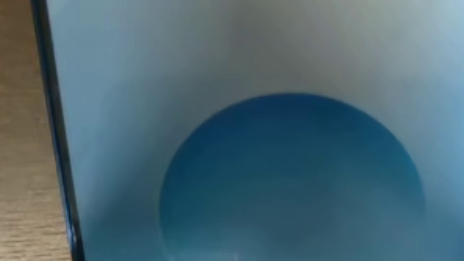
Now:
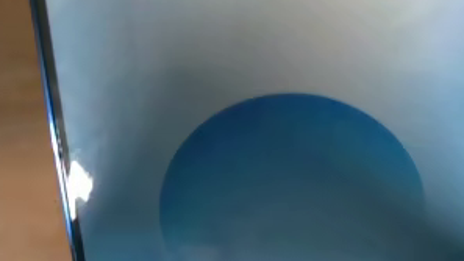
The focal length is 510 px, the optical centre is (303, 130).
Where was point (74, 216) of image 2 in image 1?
moved
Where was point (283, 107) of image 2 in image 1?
moved
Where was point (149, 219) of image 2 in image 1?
moved
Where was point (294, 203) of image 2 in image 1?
moved
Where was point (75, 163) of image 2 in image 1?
moved
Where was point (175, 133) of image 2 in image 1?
moved
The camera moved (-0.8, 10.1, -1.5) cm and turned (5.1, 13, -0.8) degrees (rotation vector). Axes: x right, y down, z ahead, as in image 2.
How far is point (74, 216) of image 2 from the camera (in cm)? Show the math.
Match in image 1: it moved, so can't triangulate
Estimated depth ≈ 8.5 cm
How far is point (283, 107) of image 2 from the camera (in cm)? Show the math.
Match in image 1: it moved, so can't triangulate
Estimated depth ≈ 7.8 cm
